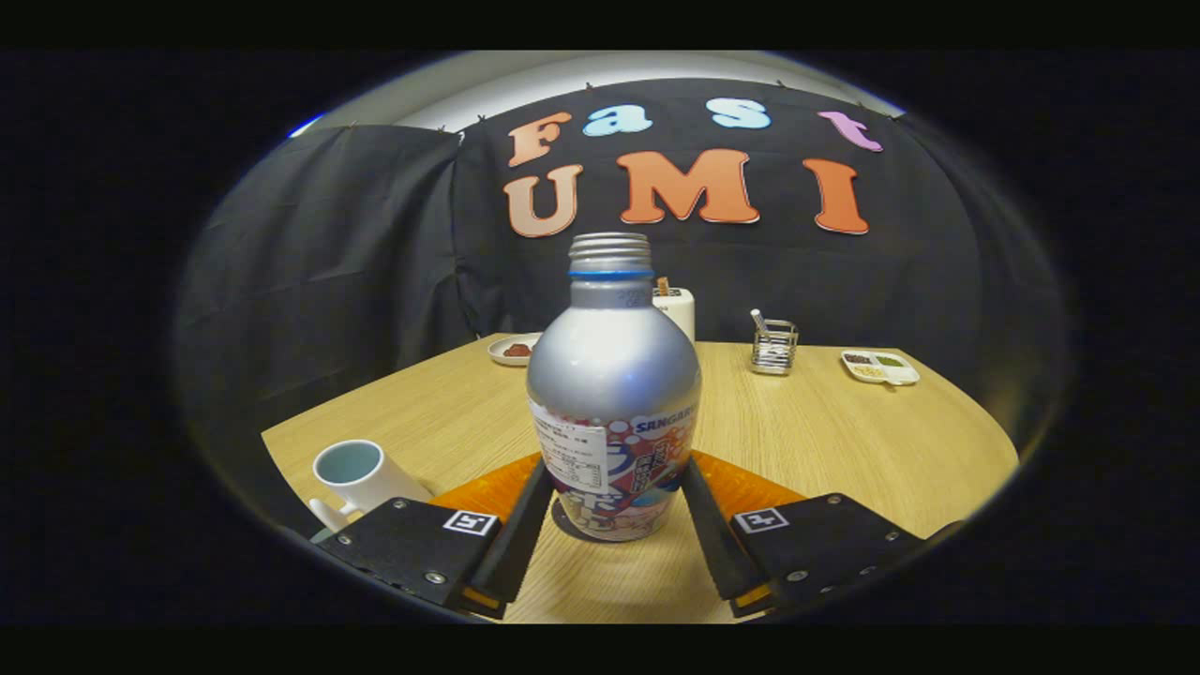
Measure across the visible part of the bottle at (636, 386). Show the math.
Real size ~ 6.3 cm
Opposite edges: (527, 386), (700, 386)
Size in pixels = 700 - 527 = 173 px
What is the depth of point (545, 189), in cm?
88.5
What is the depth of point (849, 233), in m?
0.56
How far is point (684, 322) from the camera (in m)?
0.53
